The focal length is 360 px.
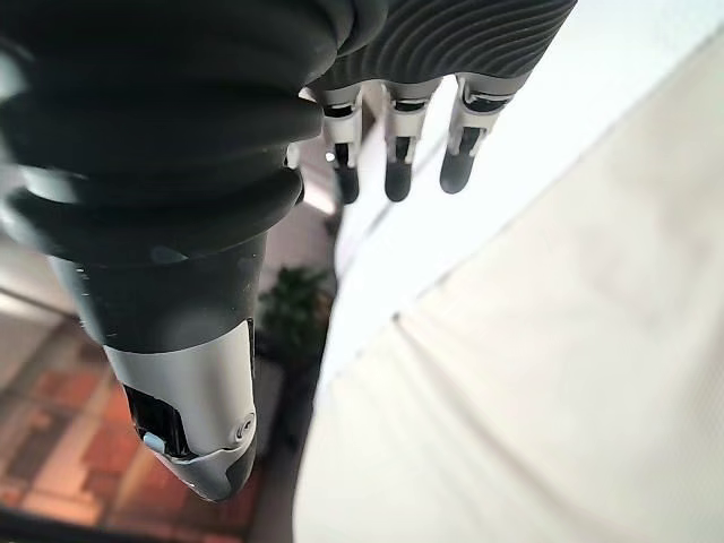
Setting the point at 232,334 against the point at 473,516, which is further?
the point at 473,516

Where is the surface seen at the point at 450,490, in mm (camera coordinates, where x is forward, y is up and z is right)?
(396, -223, 115)

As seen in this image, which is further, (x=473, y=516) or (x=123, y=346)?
(x=473, y=516)

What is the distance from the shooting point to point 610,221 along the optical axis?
0.358 meters

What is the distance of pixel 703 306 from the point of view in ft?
0.857

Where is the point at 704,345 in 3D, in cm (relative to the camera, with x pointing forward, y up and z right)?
(24.8, -4.0, 25.0)

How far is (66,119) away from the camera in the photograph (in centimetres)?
4.5

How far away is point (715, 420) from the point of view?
0.226 meters

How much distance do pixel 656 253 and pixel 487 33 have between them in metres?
0.327

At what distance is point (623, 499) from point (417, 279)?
0.405m

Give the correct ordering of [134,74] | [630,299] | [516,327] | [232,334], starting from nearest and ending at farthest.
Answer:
[134,74] < [232,334] < [630,299] < [516,327]

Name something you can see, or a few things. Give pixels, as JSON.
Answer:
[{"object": "potted plant", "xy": [289, 311]}]

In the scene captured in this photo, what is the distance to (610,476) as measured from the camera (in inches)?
10.75

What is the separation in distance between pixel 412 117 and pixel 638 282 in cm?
29.3

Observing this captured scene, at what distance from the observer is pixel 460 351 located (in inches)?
18.17

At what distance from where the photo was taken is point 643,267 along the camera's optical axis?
31.0 centimetres

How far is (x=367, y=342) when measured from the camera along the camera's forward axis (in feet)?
2.295

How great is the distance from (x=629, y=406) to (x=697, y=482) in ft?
0.195
